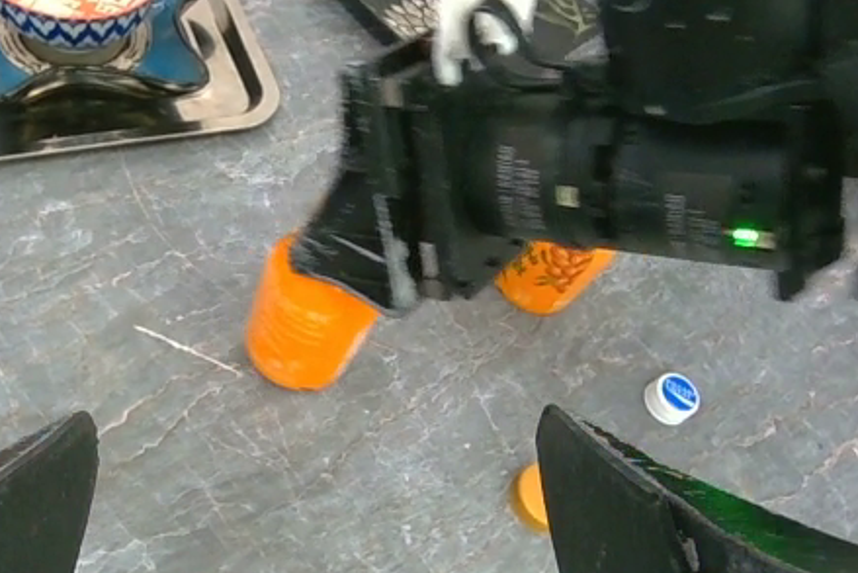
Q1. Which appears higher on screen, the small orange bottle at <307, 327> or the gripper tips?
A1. the small orange bottle at <307, 327>

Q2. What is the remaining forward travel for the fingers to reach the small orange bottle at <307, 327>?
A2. roughly 16.7 cm

